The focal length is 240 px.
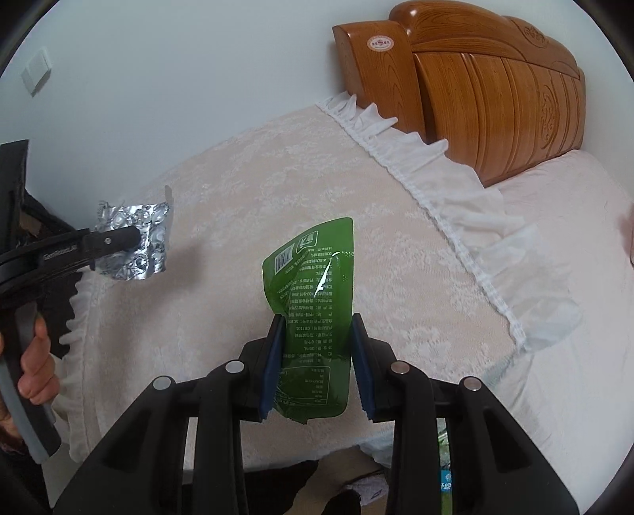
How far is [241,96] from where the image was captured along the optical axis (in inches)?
16.81

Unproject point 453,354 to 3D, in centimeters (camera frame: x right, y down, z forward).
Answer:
(10.6, 7.2, 15.8)

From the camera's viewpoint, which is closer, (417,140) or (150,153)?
(417,140)

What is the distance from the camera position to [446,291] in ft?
0.618

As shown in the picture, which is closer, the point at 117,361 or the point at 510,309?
the point at 510,309

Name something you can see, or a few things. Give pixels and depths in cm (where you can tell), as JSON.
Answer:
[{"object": "wall switch", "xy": [38, 73]}, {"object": "green plastic pouch", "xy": [317, 285], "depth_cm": 11.4}, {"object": "carved wooden headboard", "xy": [495, 99], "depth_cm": 39.7}]

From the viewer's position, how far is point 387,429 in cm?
14.3

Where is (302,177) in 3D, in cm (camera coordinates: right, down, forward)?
(-1.8, -11.7, 32.9)

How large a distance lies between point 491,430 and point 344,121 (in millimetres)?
474

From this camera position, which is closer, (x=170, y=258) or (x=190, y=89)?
(x=170, y=258)

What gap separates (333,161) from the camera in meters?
0.336

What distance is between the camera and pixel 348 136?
1.215ft

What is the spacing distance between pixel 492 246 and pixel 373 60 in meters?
0.407

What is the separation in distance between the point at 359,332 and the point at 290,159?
33.0 cm

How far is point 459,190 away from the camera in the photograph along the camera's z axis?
9.31 inches

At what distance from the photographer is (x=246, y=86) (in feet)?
1.354

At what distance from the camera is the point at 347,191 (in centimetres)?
29.0

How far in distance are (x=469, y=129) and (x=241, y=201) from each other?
0.544 meters
